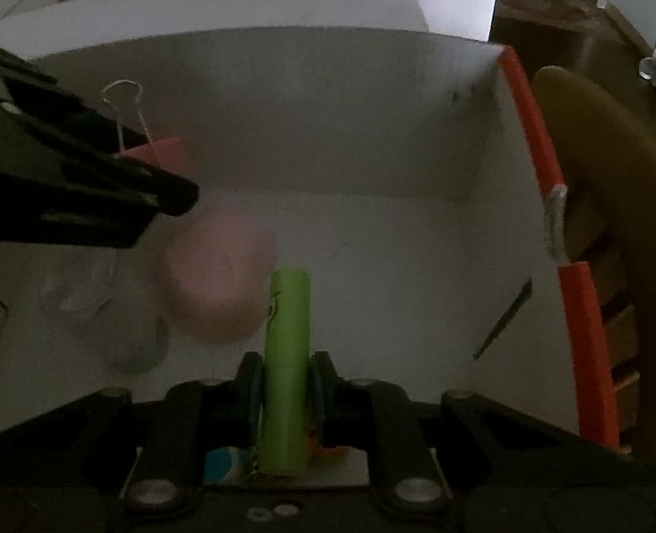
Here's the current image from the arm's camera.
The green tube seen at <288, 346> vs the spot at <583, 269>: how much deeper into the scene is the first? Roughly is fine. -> roughly 3 centimetres
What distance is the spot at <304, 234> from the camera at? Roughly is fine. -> roughly 25 centimetres
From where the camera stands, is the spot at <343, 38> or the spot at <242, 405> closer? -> the spot at <242, 405>
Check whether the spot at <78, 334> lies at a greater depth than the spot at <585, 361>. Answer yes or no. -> yes
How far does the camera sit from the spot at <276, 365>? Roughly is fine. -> roughly 13 centimetres
